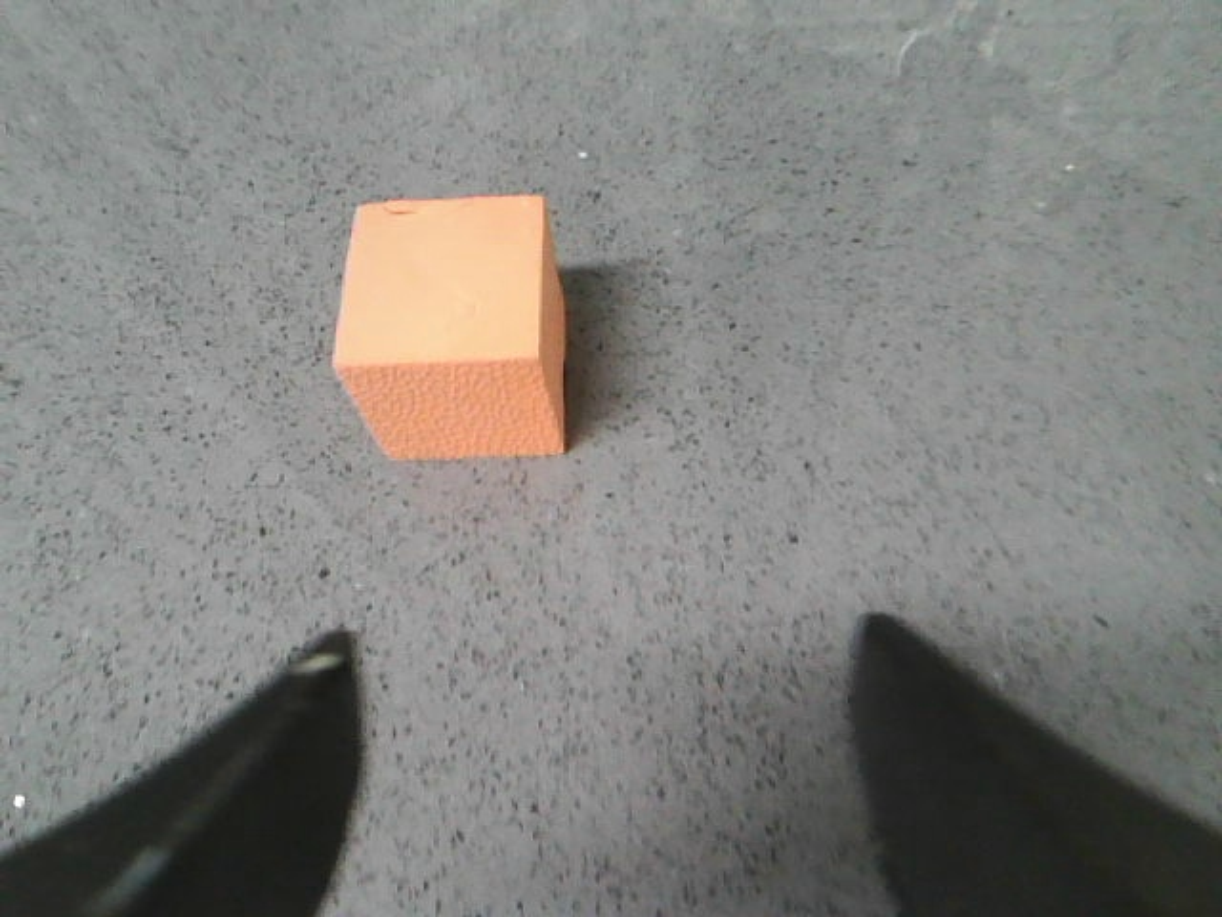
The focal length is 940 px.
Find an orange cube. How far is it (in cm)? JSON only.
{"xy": [451, 314], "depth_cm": 27.4}
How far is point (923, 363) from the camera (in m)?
0.33
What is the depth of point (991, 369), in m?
0.32
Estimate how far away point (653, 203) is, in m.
0.37
